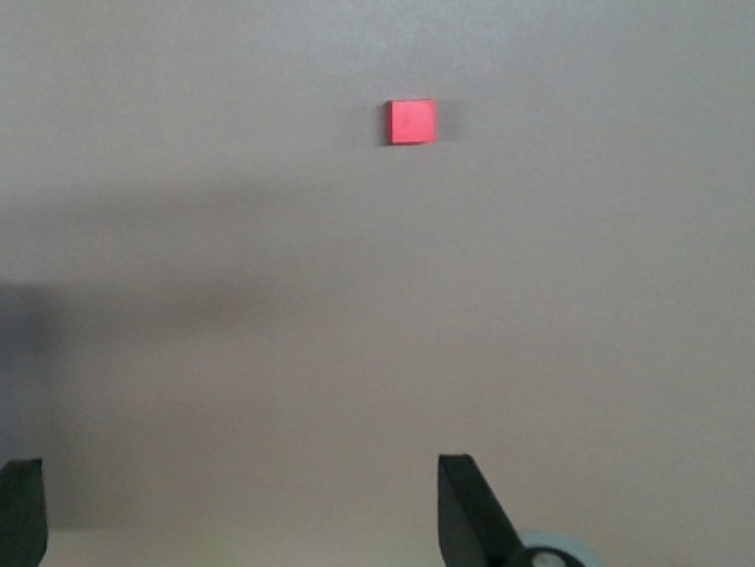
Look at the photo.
<question>Determine if the end effector, advanced 82 cm along its pointing direction, would still be short of the small red plastic cube.</question>
<answer>No</answer>
<question>I'm the arm. In my wrist camera, how far is the small red plastic cube above or below where I'm pointing in centimetres?</question>
<answer>9.5 cm up</answer>
<question>I need to center on the small red plastic cube. Shift left or right?</question>
<answer>Right</answer>
